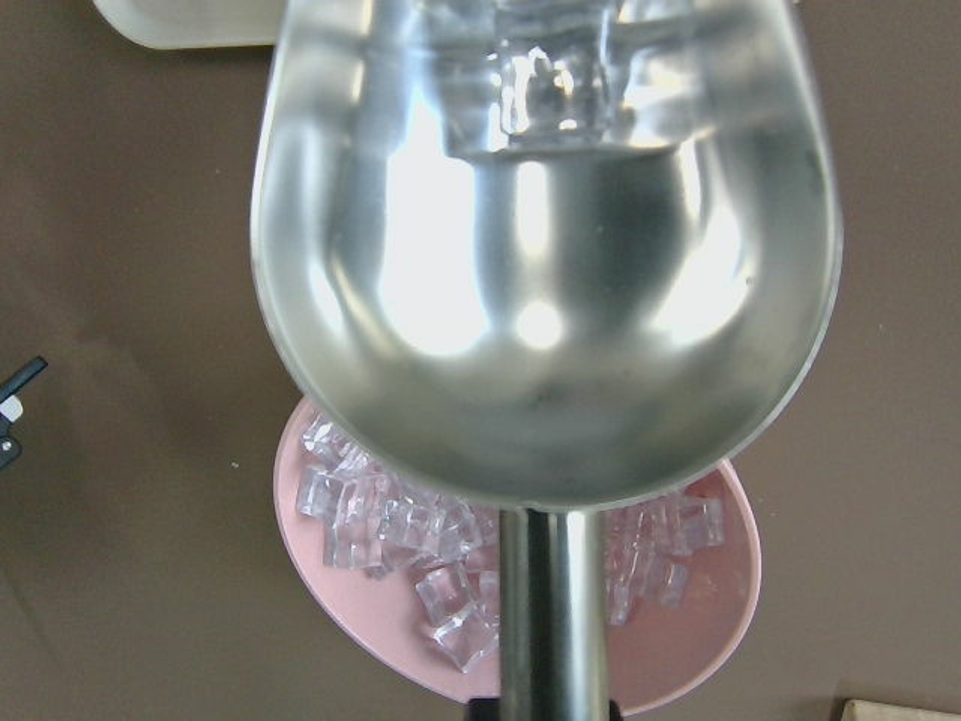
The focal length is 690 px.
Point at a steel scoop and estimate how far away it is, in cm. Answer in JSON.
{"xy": [548, 236], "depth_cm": 14.7}
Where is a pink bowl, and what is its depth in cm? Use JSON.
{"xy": [668, 649], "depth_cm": 30.5}
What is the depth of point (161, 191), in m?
0.353
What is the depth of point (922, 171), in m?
0.263
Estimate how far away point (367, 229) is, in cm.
14.3
